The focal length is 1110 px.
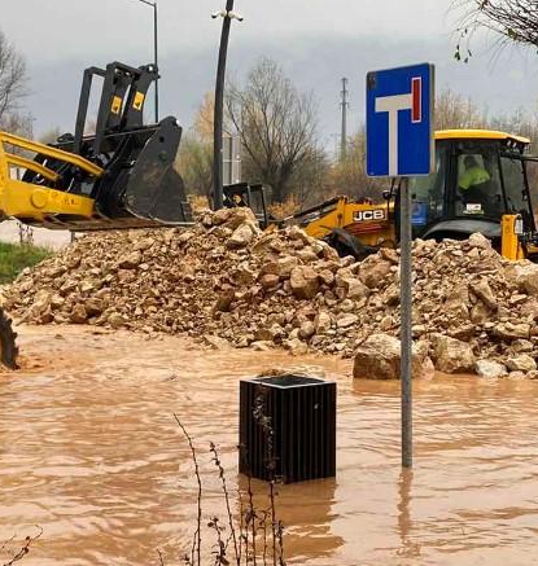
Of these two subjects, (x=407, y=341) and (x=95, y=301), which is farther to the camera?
(x=95, y=301)

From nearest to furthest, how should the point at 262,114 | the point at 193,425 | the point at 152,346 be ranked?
1. the point at 193,425
2. the point at 152,346
3. the point at 262,114

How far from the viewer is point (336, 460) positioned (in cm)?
870

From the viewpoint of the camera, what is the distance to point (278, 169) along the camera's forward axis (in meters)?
49.5

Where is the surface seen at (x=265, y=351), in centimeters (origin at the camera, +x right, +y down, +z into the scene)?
(-6, 106, 1711)

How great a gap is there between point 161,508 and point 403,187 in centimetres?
284

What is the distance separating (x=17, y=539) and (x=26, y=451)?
8.98ft

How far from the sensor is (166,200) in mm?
14031

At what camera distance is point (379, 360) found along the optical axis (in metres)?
13.8

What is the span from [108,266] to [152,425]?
11.1 m

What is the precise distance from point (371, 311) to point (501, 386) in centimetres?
417

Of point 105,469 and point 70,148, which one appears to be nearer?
point 105,469

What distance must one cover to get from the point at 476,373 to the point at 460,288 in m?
2.50

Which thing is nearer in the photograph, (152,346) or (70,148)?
(70,148)

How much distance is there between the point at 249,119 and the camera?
48902mm

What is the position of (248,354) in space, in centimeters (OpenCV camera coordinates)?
(-31, 108, 1684)

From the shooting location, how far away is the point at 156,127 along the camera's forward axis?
13877mm

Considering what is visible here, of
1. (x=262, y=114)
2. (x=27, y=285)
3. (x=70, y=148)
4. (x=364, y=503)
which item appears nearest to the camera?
(x=364, y=503)

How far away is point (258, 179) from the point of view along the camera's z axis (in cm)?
4977

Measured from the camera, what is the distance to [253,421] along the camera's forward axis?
8073 mm

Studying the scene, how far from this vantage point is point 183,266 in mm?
20056

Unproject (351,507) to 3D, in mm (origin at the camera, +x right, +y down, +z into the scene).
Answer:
(552, 1492, 7410)

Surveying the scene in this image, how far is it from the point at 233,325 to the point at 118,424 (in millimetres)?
7889
